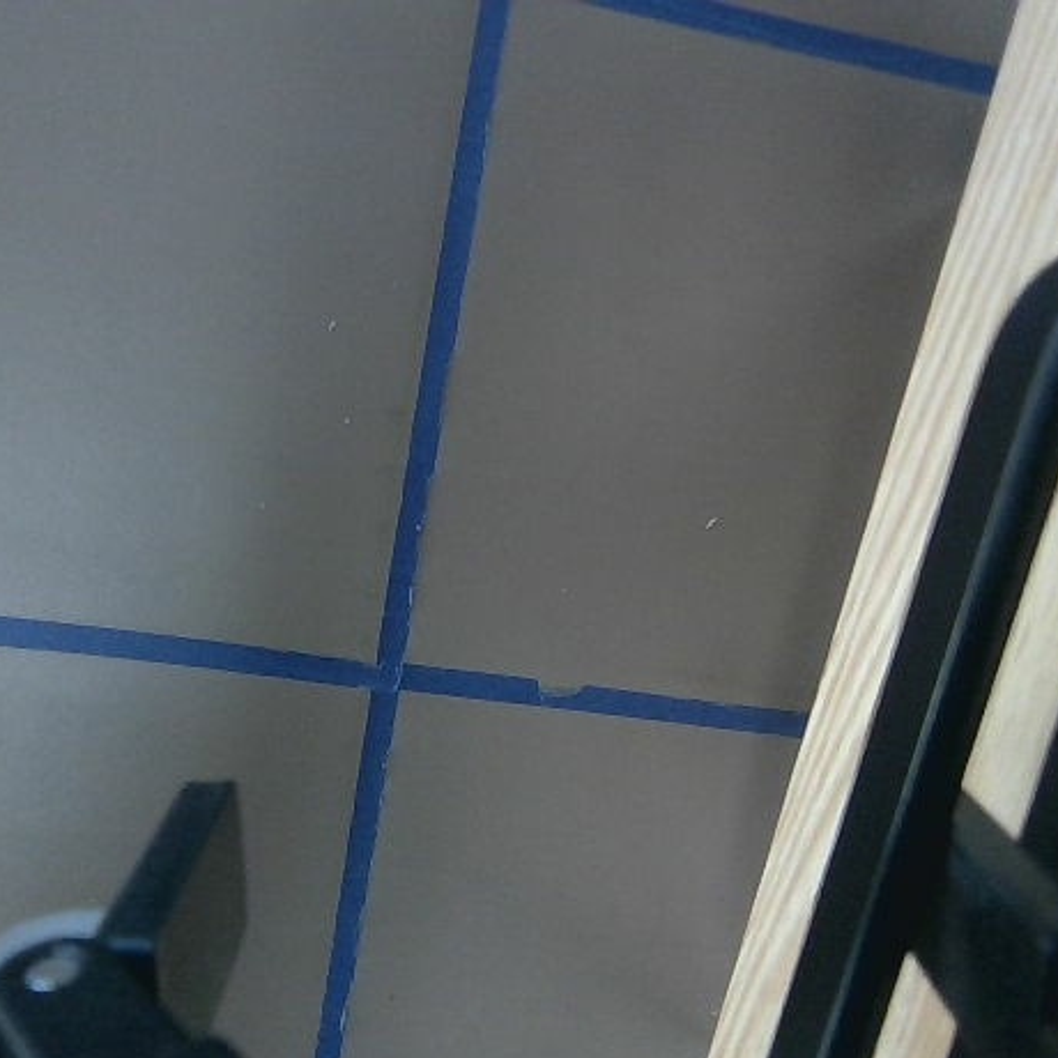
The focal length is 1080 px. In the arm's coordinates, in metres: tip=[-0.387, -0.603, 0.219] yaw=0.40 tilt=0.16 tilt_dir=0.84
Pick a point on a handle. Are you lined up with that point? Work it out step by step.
Handle: pixel (951, 693)
Spot straight below the gripper: (440, 575)
Offset right in the image ≈ 0.038 m
Offset up in the image ≈ 0.026 m (measured parallel to the ground, though from here the point appears below the landing spot)
Image right, in the arm's axes = (cos(yaw), sin(yaw)) = (cos(0.40), sin(0.40)) = (0.921, 0.389)
Image up, in the arm's axes = (-sin(yaw), cos(yaw)) = (-0.389, 0.921)
Move = offset right * image right + offset up * image up = 0.038 * (0.921, 0.389) + 0.026 * (-0.389, 0.921) = (0.025, 0.039) m
Goal = tip + move = (-0.387, -0.603) + (0.025, 0.039) = (-0.362, -0.564) m
Distance to move = sqrt(0.025^2 + 0.039^2) = 0.046 m
Lined up (within 0.02 m)? 0.046 >= 0.02, so no
